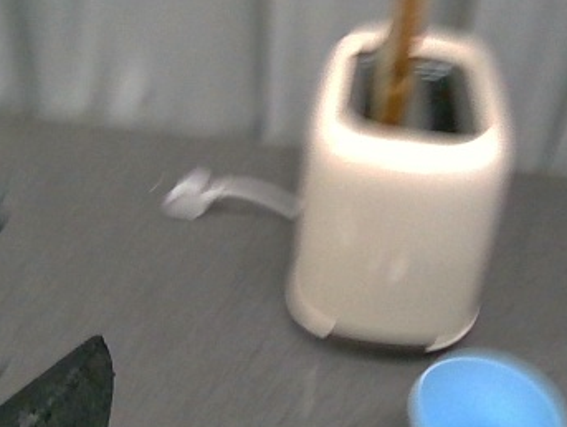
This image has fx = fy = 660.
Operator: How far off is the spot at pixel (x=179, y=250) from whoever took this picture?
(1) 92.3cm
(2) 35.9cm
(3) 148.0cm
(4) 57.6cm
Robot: 4
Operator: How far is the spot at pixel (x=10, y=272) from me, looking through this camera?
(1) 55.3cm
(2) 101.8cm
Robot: 1
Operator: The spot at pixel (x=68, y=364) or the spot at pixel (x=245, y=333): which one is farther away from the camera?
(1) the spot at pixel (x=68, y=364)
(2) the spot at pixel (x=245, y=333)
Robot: 2
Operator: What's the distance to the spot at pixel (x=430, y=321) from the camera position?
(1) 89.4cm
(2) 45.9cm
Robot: 2
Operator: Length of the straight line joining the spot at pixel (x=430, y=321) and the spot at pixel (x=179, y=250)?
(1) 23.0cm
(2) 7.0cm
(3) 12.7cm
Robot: 1
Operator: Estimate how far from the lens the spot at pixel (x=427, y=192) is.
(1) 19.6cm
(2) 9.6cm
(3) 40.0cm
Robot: 3
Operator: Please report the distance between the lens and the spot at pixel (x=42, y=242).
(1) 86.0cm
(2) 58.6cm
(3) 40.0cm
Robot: 2
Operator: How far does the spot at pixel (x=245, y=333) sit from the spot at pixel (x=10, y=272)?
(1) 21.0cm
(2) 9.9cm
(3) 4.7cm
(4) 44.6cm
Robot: 1
